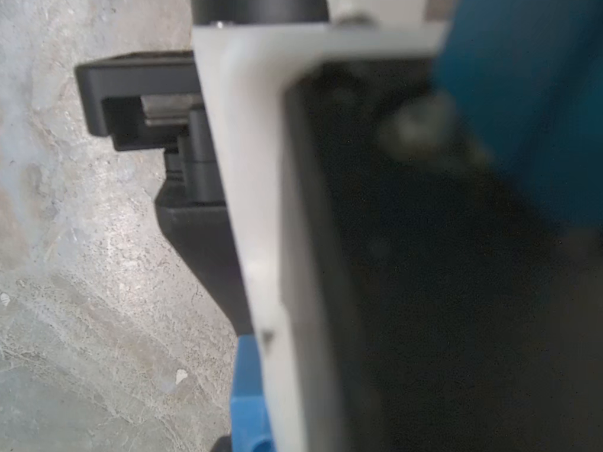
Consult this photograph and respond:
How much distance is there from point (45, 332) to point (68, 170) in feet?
0.23

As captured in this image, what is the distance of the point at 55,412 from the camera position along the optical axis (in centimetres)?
18.6

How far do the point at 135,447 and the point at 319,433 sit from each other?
19.1cm

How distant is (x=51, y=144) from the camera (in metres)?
0.17

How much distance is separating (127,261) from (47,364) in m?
0.06

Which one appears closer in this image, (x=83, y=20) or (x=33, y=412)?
(x=83, y=20)

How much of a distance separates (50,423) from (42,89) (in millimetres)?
140

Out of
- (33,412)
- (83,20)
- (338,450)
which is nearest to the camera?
(338,450)

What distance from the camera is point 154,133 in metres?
0.10

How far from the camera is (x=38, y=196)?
17.3cm

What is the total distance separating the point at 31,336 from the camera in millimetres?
181

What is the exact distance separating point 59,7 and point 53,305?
0.387 ft

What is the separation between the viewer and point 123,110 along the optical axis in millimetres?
93

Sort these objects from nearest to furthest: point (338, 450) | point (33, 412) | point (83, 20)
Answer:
point (338, 450)
point (83, 20)
point (33, 412)

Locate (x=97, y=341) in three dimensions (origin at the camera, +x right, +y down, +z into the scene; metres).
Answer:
(-0.093, 0.049, 0.183)

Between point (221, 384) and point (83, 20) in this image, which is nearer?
point (83, 20)

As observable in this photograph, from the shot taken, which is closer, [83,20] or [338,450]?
[338,450]

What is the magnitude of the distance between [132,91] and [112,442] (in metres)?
0.17

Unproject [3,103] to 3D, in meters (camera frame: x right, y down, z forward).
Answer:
(-0.124, -0.048, 0.167)

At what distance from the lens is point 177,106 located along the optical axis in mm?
96

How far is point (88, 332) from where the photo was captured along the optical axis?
0.18 metres

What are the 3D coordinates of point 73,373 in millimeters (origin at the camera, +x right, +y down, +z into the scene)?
(-104, 63, 184)

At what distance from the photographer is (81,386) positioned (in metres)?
0.18
